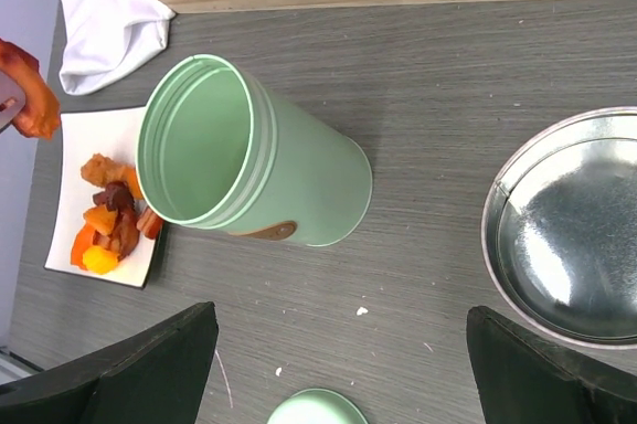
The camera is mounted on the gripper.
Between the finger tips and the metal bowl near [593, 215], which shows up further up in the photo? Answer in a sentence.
In the photo, the metal bowl near [593, 215] appears further up.
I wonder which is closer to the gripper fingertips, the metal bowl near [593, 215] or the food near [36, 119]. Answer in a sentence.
It's the metal bowl.
